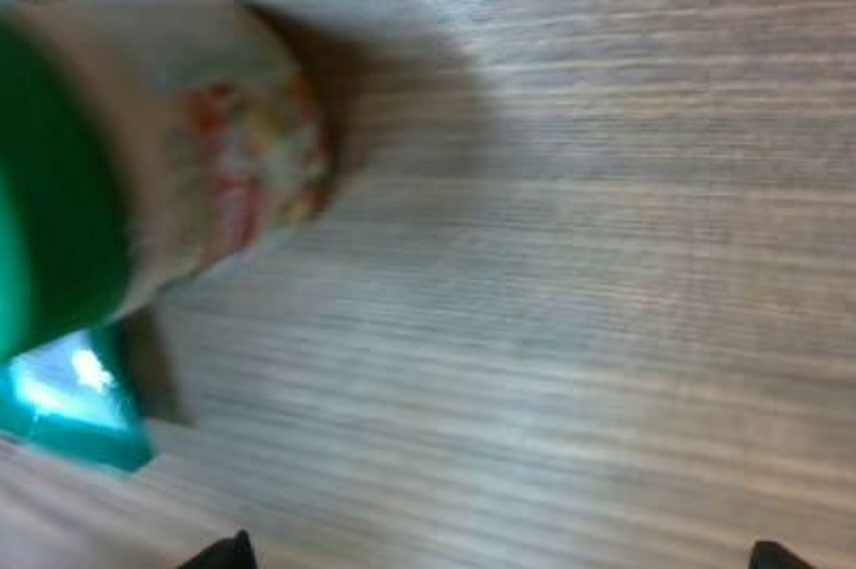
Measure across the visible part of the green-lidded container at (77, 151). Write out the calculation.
Physical size ≈ 6.3 cm
Edge pixels: (76, 2), (78, 329)
Size in pixels = sqrt((78 - 76)^2 + (329 - 2)^2) = 327 px
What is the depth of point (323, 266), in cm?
19.6
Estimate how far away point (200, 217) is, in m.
0.143
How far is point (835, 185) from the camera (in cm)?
13.0
